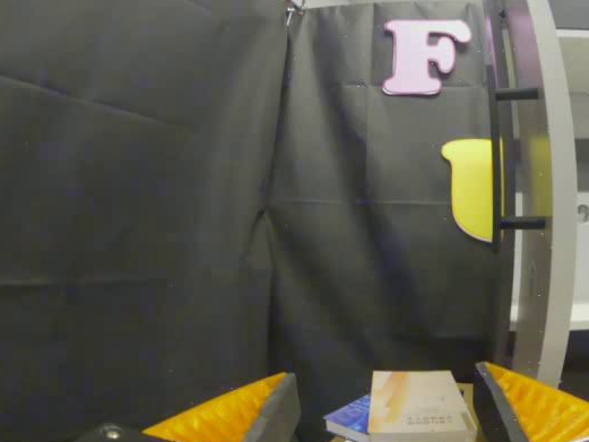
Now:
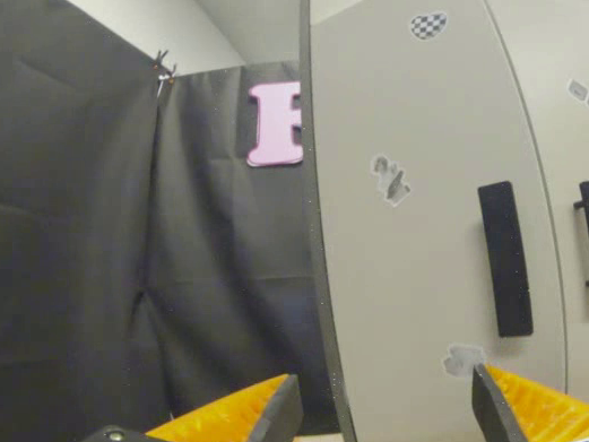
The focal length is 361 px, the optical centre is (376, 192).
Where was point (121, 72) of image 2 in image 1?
[253, 0]
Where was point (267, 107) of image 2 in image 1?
[402, 41]
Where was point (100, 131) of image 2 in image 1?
[232, 52]
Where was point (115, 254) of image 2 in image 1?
[241, 171]
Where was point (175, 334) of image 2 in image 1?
[290, 253]
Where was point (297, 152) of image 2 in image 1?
[434, 84]
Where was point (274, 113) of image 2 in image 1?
[409, 47]
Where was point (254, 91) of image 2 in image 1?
[390, 25]
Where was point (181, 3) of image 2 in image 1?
out of view
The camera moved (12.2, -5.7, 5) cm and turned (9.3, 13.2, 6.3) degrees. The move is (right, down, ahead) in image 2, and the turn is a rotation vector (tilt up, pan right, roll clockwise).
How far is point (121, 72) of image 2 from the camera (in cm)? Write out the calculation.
Match in image 1: (253, 0)
Lens distortion: too large to triangulate
Depth ≈ 85.9 cm
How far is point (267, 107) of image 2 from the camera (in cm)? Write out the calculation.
Match in image 1: (402, 41)
Lens distortion: too large to triangulate
Depth ≈ 100.7 cm
